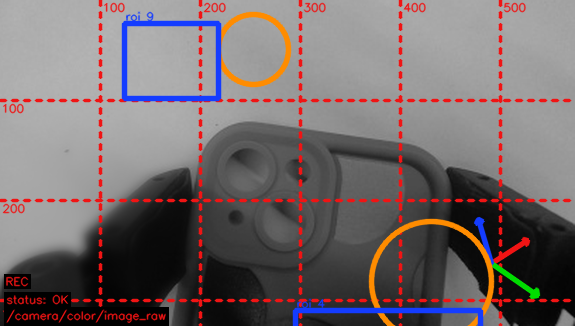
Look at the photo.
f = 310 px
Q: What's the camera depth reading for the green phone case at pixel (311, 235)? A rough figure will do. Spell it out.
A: Three inches
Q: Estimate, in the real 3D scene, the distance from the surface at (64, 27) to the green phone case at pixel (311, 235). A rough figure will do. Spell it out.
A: Four inches
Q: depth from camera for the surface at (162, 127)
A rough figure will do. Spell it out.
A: Four inches
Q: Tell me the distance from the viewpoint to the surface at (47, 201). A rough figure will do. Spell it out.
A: Four inches
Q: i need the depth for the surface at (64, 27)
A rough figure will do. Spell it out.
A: Four inches
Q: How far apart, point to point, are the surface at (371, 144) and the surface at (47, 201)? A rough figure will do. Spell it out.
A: Four inches
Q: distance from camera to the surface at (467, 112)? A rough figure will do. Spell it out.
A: Four inches
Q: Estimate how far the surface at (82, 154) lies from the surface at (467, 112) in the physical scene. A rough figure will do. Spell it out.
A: Five inches
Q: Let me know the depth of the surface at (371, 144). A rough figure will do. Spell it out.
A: Four inches
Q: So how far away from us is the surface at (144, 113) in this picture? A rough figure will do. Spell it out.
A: Four inches
